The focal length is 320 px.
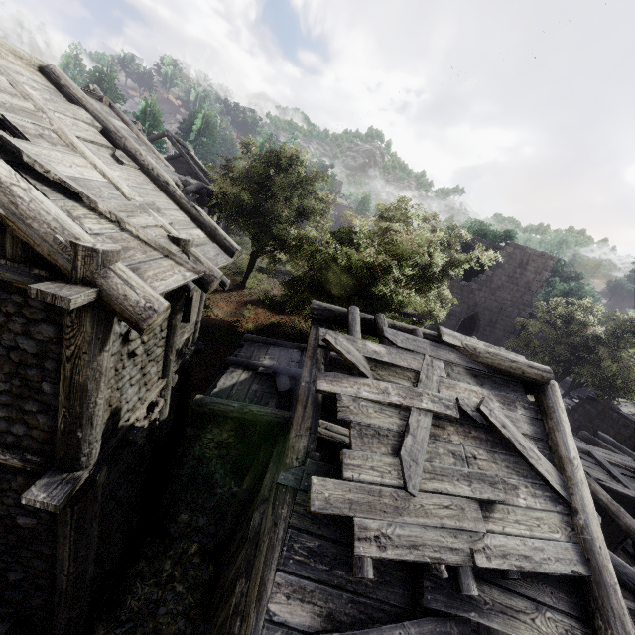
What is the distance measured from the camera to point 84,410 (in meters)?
4.54

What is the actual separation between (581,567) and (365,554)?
3.46m

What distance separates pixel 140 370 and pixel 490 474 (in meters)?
6.34

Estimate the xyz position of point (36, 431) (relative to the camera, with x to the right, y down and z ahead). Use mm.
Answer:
(-4250, 1716, 4797)

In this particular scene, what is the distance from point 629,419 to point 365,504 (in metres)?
20.6

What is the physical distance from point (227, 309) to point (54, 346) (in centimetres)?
1543

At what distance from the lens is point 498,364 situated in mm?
6449

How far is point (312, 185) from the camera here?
758 inches

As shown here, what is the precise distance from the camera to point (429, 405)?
206 inches

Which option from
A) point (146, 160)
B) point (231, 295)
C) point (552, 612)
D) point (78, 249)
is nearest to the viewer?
point (78, 249)

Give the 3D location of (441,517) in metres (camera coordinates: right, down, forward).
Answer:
(1.65, 2.67, 4.24)

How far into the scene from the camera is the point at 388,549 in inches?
150

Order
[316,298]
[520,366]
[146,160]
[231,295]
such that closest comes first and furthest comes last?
1. [520,366]
2. [146,160]
3. [316,298]
4. [231,295]

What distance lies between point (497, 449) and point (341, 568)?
10.4 ft

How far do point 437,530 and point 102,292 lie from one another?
17.5ft

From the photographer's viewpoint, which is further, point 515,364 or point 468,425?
point 515,364

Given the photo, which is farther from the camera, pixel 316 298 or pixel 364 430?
pixel 316 298

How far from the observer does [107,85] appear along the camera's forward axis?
37.4m

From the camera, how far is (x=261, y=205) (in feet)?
57.7

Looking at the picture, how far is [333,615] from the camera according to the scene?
12.3 ft

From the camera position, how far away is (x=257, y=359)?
10.3 meters

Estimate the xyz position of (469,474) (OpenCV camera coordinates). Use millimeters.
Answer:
(2264, 2337, 4719)

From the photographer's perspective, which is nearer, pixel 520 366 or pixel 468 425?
pixel 468 425
